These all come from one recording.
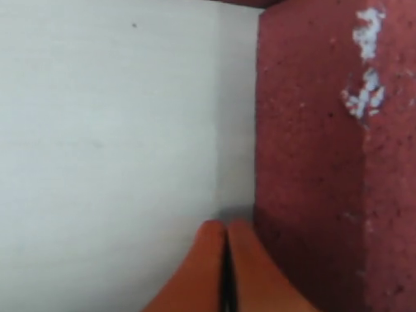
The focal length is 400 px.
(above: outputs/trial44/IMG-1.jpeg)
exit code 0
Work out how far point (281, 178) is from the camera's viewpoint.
12.1 centimeters
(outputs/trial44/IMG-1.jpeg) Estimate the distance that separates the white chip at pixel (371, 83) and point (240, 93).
5.3 centimeters
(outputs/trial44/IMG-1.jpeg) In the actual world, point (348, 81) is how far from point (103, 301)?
9.1 centimeters
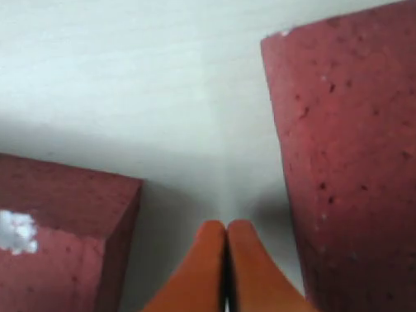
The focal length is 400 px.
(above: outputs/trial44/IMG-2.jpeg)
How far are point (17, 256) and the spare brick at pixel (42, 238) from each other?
0.7 centimeters
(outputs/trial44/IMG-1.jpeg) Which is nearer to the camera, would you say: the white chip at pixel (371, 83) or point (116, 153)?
the white chip at pixel (371, 83)
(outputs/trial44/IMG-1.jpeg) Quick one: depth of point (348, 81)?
9.4 centimeters
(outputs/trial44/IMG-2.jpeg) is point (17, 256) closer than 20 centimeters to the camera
yes
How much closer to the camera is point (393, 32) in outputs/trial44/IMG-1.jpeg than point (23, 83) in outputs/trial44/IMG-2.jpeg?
4.7 centimeters
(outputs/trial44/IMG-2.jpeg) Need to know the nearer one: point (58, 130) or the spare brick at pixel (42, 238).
the spare brick at pixel (42, 238)
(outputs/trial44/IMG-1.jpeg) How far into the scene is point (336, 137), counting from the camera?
9.8 centimeters
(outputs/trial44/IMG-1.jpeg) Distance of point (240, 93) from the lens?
13.7 centimeters
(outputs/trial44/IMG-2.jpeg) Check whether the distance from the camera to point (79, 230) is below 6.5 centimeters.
no
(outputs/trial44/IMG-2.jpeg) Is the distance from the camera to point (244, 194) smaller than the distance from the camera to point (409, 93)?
no
